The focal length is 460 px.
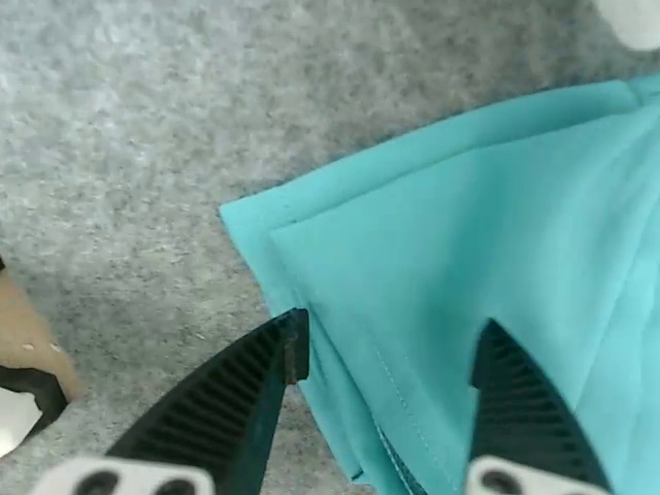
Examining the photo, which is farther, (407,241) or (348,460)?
(348,460)

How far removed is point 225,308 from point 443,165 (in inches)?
2.99

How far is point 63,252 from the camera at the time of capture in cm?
12.9

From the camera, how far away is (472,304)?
12.3 centimetres

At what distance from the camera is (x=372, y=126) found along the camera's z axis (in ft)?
0.377

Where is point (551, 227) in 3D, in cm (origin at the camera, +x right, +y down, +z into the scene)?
(5.1, -0.5, 11.3)

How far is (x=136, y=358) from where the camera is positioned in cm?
14.9

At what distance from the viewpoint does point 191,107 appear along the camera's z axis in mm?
113

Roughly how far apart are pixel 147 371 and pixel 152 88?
3.54 inches

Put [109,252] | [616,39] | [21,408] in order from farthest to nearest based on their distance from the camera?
1. [21,408]
2. [109,252]
3. [616,39]

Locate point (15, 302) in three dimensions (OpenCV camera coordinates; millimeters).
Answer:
(-101, 17, 144)

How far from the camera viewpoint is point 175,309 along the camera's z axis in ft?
0.459

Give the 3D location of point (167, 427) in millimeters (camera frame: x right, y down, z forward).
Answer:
(-31, 33, 85)

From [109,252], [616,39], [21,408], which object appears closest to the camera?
[616,39]

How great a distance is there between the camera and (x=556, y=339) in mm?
121

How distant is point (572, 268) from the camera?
116mm

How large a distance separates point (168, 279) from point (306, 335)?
4.5 cm

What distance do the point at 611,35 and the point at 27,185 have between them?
14.7cm

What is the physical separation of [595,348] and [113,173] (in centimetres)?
13.4

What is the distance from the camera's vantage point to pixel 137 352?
148mm

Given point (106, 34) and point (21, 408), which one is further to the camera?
point (21, 408)

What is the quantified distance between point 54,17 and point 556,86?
0.117 metres

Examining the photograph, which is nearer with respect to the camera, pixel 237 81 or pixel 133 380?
pixel 237 81
